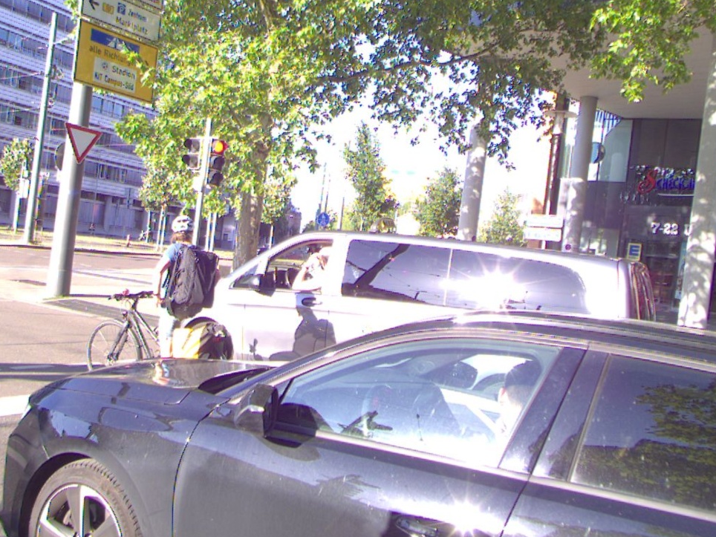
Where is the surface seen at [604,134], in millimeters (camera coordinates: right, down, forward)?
(13383, -7101, 41288)

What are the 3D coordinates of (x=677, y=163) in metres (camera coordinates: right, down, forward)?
(17.99, -5.72, 43.10)

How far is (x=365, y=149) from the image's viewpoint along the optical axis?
1515 inches

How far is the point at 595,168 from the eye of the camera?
41422mm

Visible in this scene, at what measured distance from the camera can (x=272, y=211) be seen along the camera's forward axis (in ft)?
162

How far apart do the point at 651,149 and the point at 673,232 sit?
25.6 ft

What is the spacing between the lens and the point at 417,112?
1823 centimetres

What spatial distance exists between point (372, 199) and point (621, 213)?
13.1 metres

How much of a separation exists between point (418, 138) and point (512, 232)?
36.9m

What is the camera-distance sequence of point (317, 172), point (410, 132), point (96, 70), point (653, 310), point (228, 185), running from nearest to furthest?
point (653, 310), point (96, 70), point (228, 185), point (317, 172), point (410, 132)

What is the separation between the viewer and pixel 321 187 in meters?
53.8

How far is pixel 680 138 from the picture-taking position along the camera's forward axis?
4302 cm

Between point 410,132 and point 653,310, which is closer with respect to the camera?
point 653,310

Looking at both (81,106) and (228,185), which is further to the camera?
(81,106)

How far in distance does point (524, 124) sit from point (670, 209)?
1557 centimetres

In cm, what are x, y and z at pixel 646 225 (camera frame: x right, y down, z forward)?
(1351, -198, 3586)

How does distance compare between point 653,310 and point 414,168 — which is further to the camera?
point 414,168

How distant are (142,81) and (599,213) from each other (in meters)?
30.3

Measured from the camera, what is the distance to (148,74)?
14.4m

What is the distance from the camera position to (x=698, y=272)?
2380cm

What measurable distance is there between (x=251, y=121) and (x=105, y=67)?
3.59 meters

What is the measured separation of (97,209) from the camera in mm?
77177

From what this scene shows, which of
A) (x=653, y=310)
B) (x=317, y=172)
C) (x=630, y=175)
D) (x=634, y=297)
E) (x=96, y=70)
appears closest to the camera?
(x=634, y=297)
